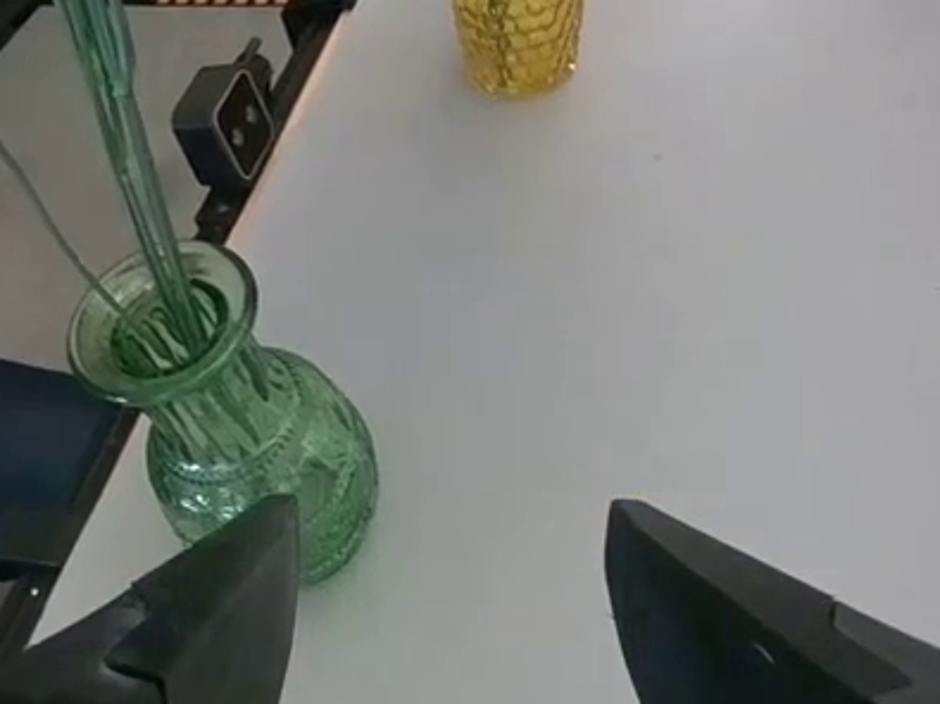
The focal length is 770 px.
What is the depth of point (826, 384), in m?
0.294
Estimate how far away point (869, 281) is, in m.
0.314
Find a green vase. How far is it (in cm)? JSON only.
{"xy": [258, 431], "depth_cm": 22.0}
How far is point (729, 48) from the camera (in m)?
0.403
